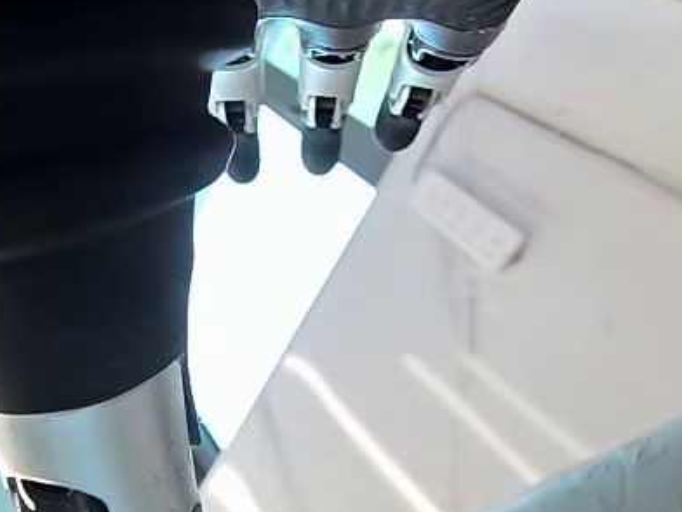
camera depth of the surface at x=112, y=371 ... 62 mm
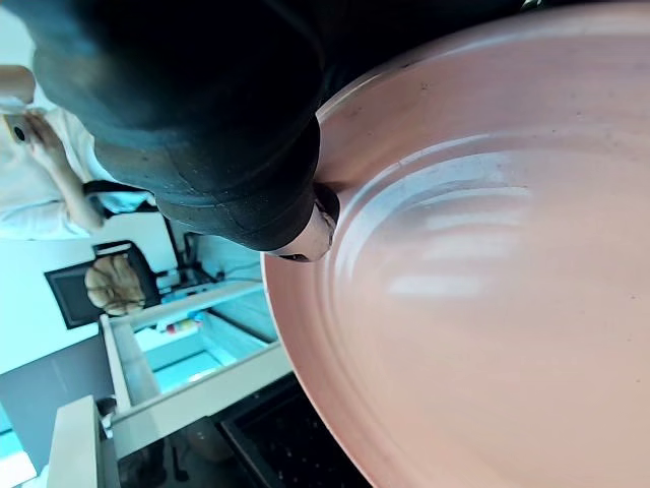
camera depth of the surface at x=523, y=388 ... 119 mm
